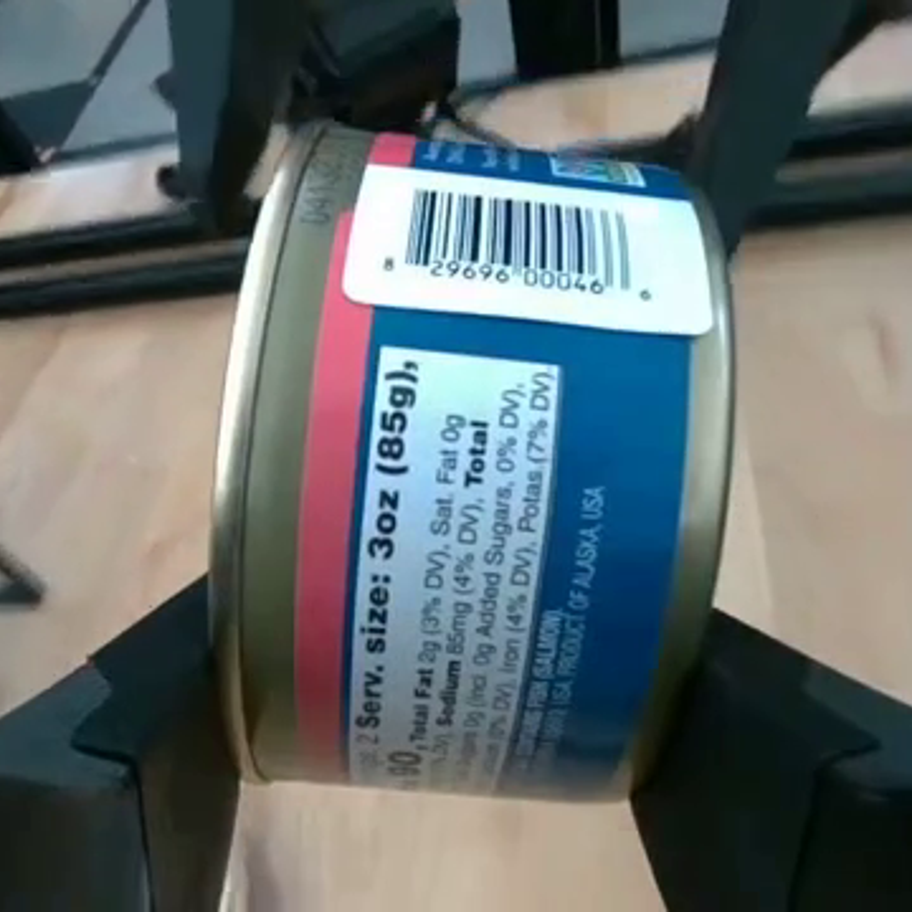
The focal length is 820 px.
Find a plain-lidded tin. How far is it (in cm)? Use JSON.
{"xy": [477, 401], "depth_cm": 6.9}
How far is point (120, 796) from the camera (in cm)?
5.6
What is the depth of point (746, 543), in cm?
33.0
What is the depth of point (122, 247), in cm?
56.7
